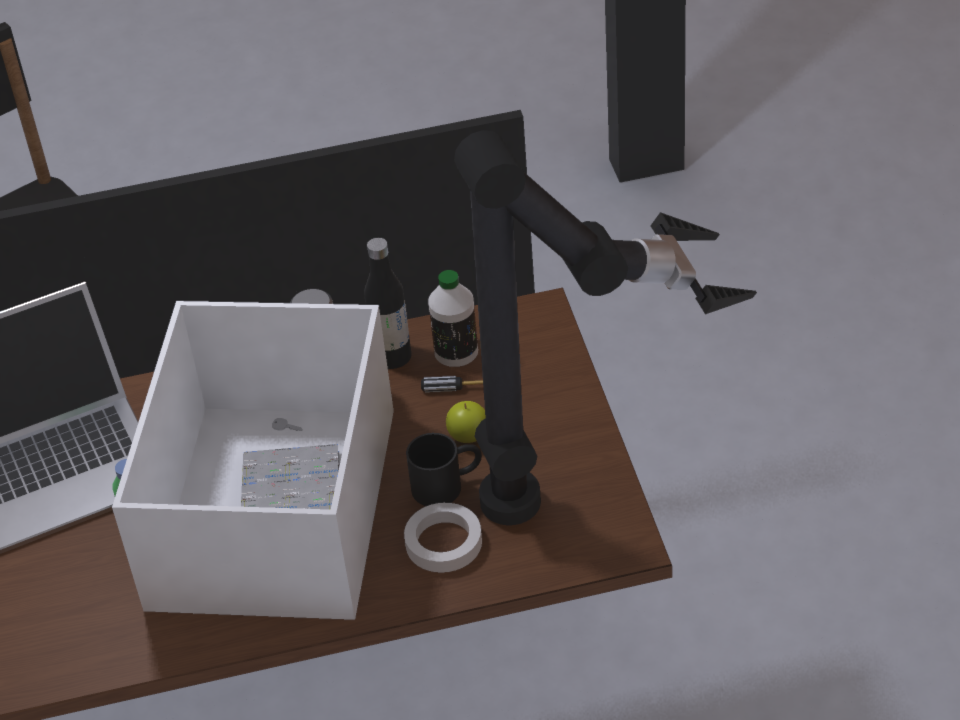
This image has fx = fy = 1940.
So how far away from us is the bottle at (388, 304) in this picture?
The bottle at (388, 304) lies at roughly 293 centimeters from the camera.
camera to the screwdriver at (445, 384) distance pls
The screwdriver at (445, 384) has a depth from the camera of 297 centimeters.
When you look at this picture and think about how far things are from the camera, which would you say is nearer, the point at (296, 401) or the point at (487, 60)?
Depth-wise, of the point at (296, 401) and the point at (487, 60), the nearer is the point at (296, 401).
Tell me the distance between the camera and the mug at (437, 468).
Measured from the camera, the mug at (437, 468) is 276 centimeters away.
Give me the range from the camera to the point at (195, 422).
From the viewpoint of this photo, the point at (195, 422) is 293 centimeters away.
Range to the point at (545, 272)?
The distance between the lens and the point at (545, 272) is 453 centimeters.
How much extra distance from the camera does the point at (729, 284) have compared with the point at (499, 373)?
The depth offset of the point at (729, 284) relative to the point at (499, 373) is 187 centimeters.
